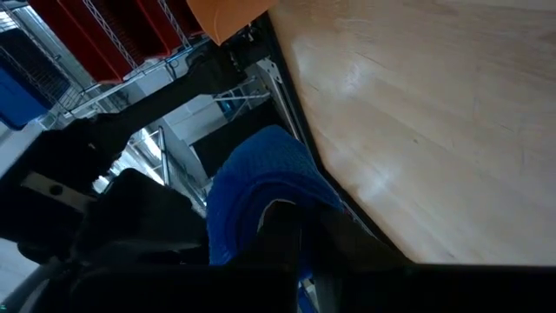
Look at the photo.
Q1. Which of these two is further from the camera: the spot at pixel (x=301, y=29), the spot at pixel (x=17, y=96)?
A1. spot at pixel (x=17, y=96)

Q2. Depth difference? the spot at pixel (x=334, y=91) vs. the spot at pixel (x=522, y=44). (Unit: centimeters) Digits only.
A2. 26.9

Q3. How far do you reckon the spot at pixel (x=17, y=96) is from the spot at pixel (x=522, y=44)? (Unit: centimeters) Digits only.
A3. 202.9

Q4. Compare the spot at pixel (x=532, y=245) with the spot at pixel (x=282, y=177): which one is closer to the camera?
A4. spot at pixel (x=282, y=177)

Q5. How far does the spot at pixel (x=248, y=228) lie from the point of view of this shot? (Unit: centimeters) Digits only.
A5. 9.9

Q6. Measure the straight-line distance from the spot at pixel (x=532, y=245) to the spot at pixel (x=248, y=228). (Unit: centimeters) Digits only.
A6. 24.9

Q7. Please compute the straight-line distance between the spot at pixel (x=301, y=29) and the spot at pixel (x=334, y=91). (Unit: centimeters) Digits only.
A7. 10.2

